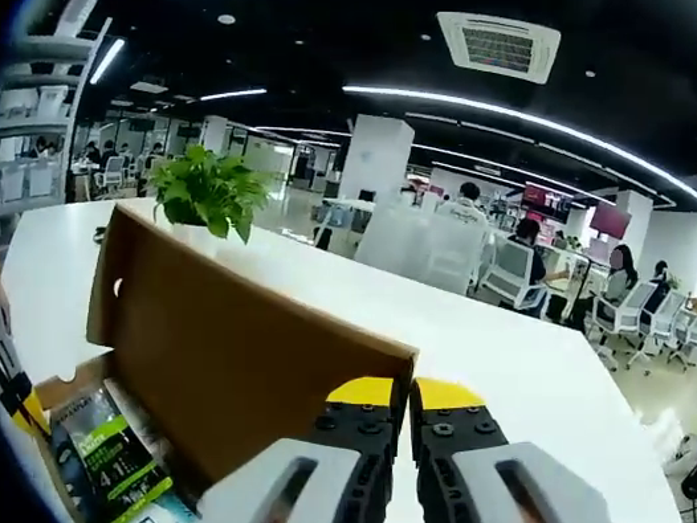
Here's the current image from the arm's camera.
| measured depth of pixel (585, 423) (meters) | 0.31 |
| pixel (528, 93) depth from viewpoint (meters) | 2.22 |
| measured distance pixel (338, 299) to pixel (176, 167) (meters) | 0.54 |
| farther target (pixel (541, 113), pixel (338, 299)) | pixel (541, 113) |
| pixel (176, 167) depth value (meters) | 0.56 |
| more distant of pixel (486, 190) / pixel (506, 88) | pixel (486, 190) |
